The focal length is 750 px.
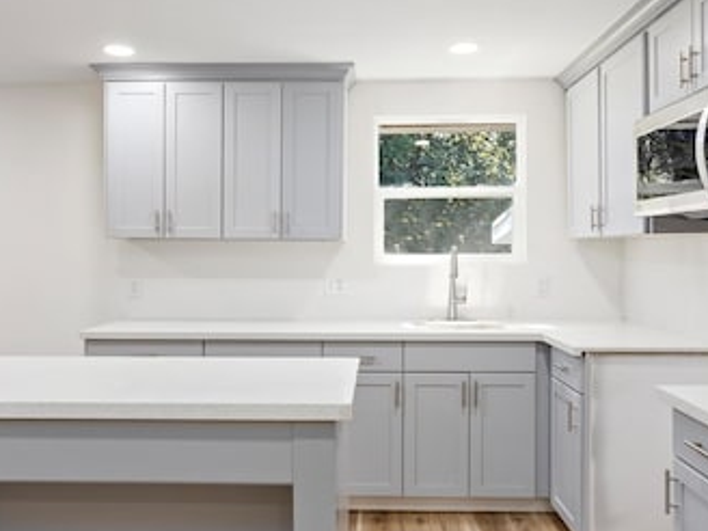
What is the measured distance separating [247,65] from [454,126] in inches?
47.8

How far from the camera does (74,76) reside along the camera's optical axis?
416cm

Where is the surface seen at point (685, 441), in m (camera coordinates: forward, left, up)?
(1.98, -0.88, -0.47)

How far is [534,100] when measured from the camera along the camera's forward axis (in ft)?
13.8

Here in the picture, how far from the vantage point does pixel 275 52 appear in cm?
366

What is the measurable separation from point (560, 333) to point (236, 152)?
1852 mm

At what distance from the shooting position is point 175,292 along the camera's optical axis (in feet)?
14.0

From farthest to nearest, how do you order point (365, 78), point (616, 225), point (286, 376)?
point (365, 78), point (616, 225), point (286, 376)

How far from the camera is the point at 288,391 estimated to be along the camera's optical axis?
5.62 ft

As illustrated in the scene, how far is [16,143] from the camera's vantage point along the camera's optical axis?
4.33 metres

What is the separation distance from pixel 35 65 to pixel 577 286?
3140 mm

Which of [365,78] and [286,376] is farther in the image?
[365,78]

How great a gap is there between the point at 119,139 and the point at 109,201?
0.33 m

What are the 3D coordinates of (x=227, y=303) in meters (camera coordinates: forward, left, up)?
(4.25, 0.72, -0.21)

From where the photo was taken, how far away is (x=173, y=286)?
4.27m

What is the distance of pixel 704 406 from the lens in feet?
6.08

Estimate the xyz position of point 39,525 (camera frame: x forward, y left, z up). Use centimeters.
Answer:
(191, 80, -66)

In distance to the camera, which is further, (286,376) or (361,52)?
(361,52)

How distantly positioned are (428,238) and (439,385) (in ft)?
3.36

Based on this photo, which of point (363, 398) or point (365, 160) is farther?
point (365, 160)

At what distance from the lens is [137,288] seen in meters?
4.28

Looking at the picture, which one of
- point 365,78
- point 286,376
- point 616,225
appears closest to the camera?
point 286,376

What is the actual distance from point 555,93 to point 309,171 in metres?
1.47
